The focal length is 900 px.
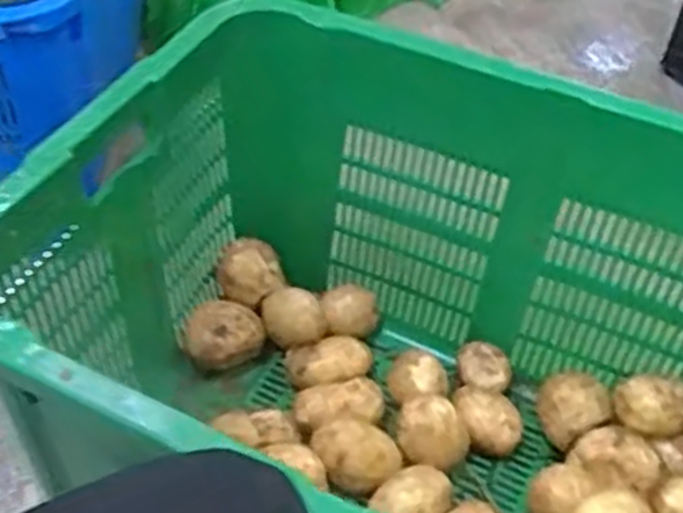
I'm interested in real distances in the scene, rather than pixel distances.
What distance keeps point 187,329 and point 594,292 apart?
1.368 ft

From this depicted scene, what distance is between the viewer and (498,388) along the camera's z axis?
95.9 centimetres

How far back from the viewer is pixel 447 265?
977 mm

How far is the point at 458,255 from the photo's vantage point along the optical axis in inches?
38.03

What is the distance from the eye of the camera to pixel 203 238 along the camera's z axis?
0.989 meters

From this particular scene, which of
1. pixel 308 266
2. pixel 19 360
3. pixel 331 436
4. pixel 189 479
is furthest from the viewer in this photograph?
pixel 308 266

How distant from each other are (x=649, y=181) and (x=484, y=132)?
0.508ft

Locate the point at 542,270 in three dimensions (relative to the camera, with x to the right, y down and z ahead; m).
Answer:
(0.203, 0.014, 0.924)

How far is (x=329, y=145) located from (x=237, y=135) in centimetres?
12.8

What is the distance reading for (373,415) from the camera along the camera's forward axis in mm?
893

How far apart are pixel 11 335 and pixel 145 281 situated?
58.3cm

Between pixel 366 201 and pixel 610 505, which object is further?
pixel 366 201

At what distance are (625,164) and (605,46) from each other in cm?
83.8

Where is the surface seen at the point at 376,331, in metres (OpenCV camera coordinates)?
(0.039, 0.087, 1.044)

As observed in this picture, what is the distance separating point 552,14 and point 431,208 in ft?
2.900

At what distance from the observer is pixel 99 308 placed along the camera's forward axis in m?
0.820

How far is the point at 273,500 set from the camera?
17.65 inches

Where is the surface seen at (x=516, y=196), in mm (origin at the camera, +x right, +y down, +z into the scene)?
(171, -59, 891)

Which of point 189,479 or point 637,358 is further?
point 637,358

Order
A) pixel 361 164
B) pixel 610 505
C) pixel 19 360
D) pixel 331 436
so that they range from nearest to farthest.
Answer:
pixel 19 360 → pixel 610 505 → pixel 331 436 → pixel 361 164

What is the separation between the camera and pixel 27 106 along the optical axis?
967mm

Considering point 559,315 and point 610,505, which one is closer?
point 610,505

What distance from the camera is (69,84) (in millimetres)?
957
